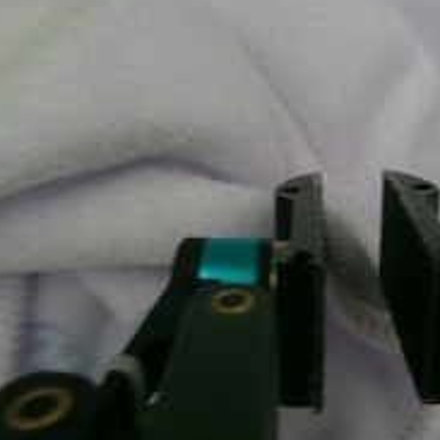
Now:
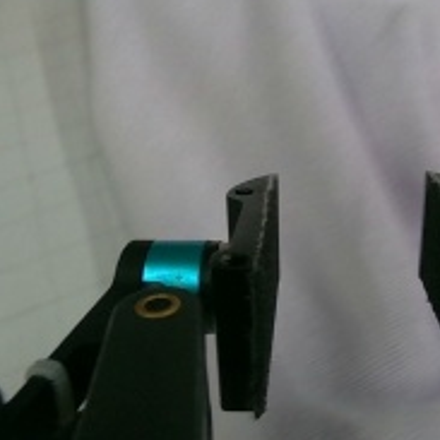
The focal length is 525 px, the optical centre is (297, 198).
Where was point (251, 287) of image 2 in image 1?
on the gripper
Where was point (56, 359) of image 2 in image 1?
on the gripper
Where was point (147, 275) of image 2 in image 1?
on the gripper
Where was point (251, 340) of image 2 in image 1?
on the gripper
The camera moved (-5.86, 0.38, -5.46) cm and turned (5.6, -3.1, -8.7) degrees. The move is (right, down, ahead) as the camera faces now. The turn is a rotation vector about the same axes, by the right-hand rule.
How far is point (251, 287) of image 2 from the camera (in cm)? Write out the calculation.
Same point in image 1: it moves with the camera, so can't triangulate
Depth ≈ 7.3 cm
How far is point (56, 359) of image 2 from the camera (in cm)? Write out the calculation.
Same point in image 1: it moves with the camera, so can't triangulate
Depth ≈ 6.7 cm
